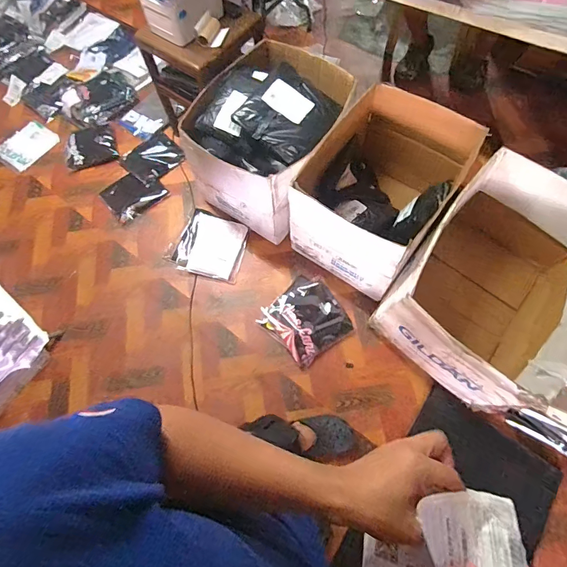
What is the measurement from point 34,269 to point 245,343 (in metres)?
0.97

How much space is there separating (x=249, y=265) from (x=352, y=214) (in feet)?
1.50

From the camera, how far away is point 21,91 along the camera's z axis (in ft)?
6.23

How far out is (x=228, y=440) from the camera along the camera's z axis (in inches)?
15.39

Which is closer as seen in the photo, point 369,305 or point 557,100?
point 369,305

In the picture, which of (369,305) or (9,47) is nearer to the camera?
(369,305)

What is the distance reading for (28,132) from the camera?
68.88 inches

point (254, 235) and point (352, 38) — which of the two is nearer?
point (254, 235)

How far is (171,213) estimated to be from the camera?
1614mm

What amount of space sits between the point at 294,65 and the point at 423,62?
84.1 centimetres

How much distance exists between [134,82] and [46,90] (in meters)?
0.49

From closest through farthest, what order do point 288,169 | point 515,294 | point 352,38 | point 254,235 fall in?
point 288,169
point 515,294
point 254,235
point 352,38

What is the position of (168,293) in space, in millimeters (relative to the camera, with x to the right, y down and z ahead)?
(-468, 32, 1511)

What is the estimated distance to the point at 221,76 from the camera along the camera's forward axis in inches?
50.62

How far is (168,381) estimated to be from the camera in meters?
1.38

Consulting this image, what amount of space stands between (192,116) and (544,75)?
1.58 m

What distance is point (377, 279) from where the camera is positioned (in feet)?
4.25

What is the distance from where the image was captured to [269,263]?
1.50 m

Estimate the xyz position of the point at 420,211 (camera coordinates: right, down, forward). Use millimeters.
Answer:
(494, -268, 1338)

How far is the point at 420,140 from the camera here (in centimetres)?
139.4

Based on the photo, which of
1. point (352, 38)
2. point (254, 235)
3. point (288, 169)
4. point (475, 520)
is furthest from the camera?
point (352, 38)

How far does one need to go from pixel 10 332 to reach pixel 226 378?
80.0cm

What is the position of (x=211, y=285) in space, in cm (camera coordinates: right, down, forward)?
(-29.2, -0.1, 149.7)
